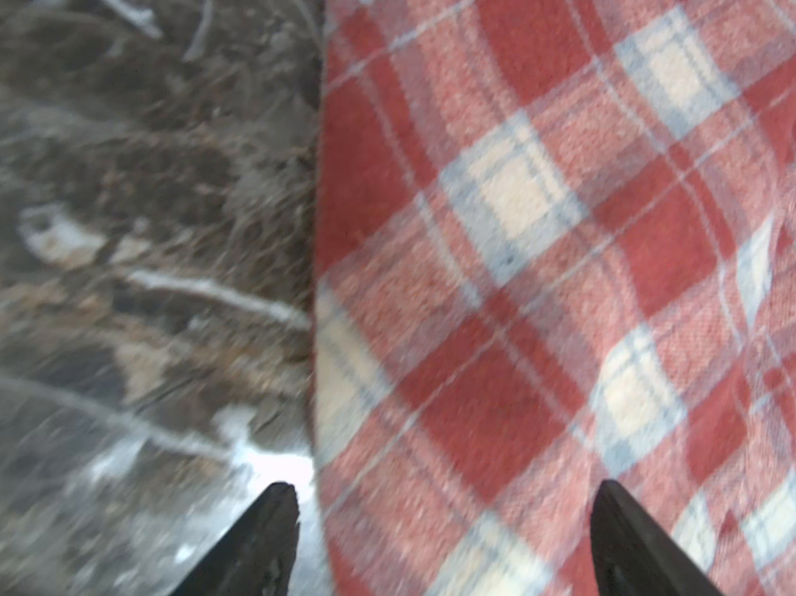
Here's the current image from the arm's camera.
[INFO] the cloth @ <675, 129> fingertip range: 16 centimetres.
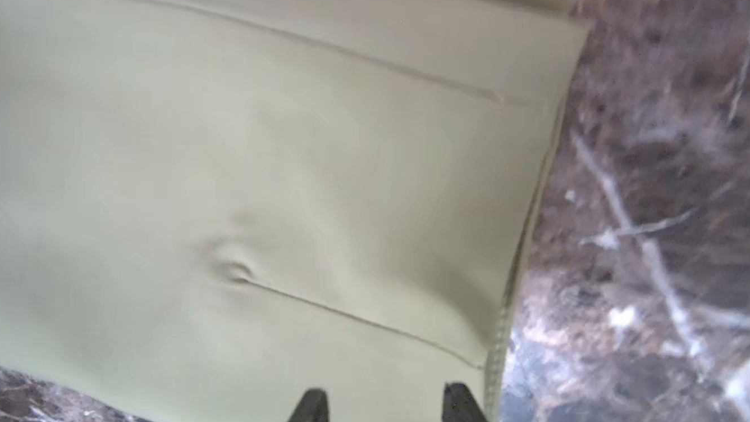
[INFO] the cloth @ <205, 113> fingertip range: 11 centimetres.
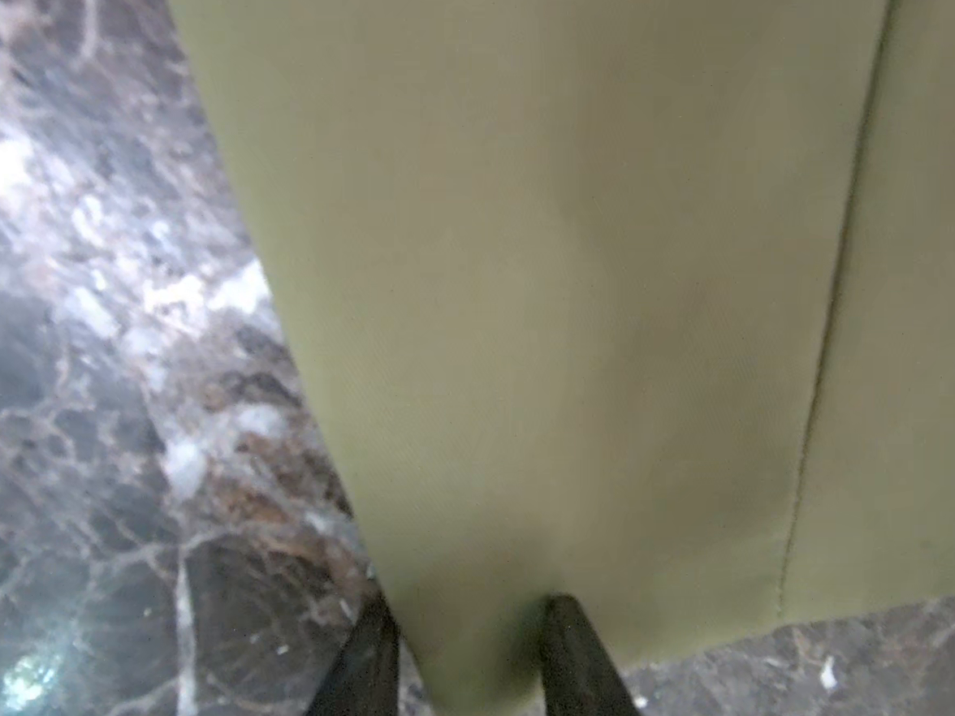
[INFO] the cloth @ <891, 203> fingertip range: 10 centimetres.
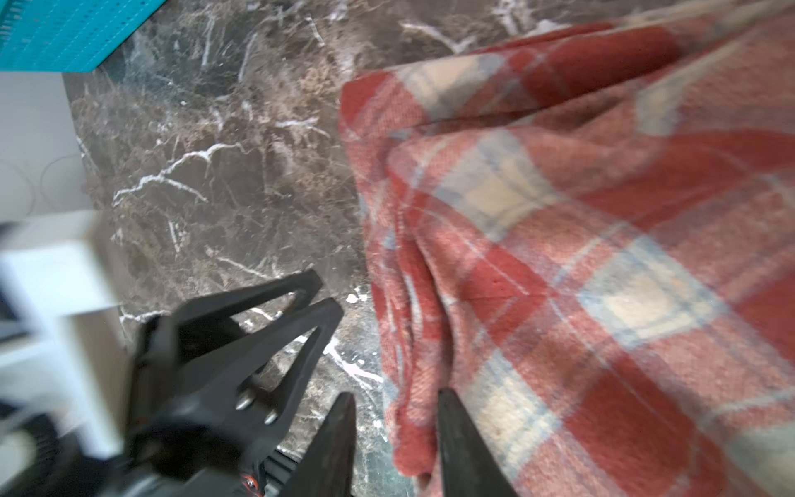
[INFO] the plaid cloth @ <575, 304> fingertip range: 10 centimetres.
